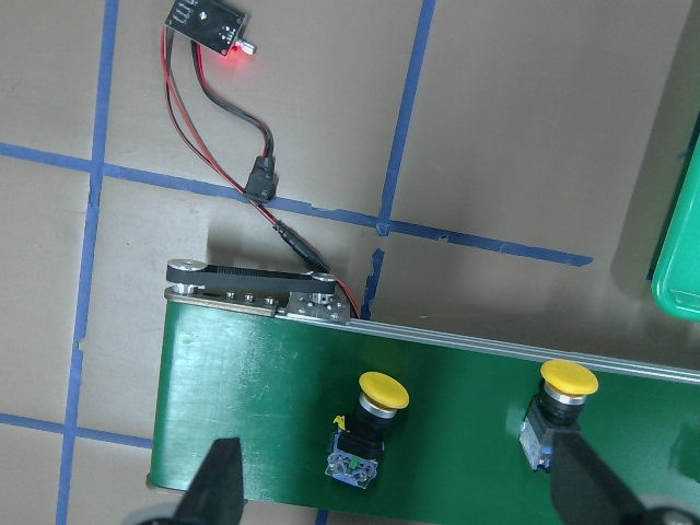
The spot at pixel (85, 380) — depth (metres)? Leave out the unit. 0.455
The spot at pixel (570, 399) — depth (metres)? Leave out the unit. 0.344
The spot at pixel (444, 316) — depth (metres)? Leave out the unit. 0.453
